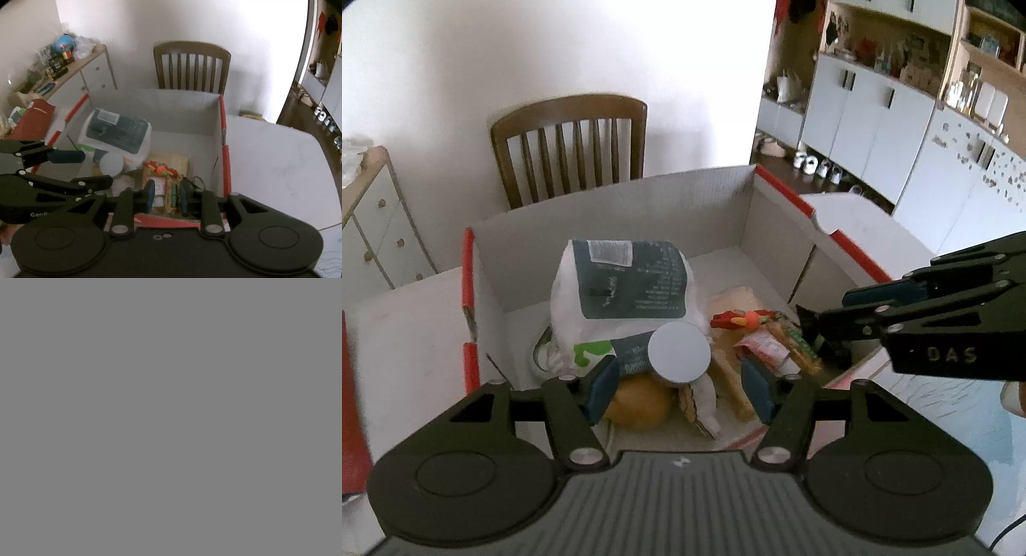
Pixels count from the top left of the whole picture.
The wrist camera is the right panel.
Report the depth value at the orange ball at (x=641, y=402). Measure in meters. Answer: approximately 0.195 meters
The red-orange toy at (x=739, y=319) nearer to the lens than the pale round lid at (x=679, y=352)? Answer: nope
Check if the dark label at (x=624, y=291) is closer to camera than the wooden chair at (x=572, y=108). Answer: yep
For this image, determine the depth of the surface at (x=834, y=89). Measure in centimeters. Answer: approximately 181.7 centimeters
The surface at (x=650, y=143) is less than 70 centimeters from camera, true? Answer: nope
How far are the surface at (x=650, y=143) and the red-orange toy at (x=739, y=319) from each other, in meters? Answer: approximately 0.946 meters
